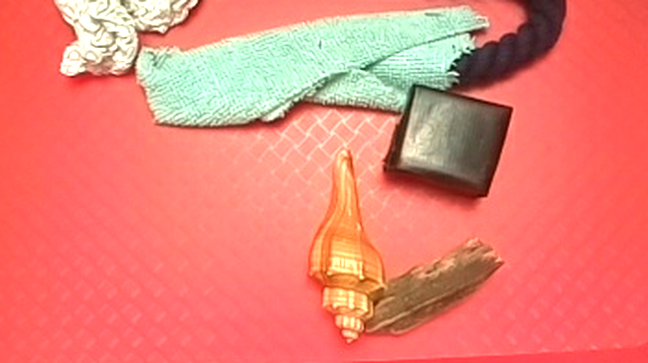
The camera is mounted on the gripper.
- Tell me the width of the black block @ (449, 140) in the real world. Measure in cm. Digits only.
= 5
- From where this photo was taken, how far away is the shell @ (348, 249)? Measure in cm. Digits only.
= 27
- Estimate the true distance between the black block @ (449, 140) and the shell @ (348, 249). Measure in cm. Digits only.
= 7
